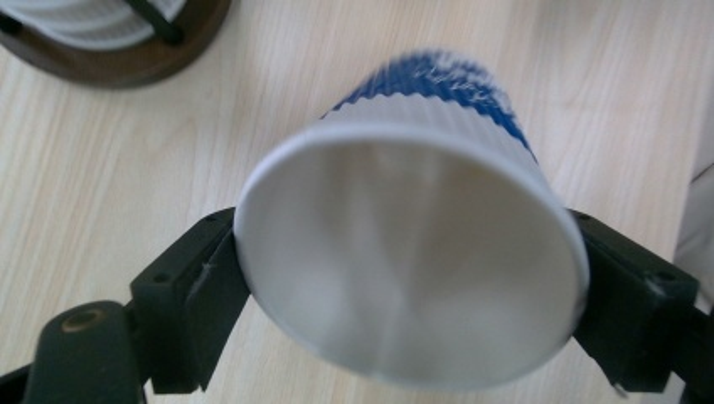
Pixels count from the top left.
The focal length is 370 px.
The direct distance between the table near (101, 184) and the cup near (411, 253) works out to 140 mm.
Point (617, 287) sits 67 mm from the camera.
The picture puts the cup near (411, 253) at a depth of 109 mm.
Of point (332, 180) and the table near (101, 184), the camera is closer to point (332, 180).
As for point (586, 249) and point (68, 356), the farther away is point (586, 249).
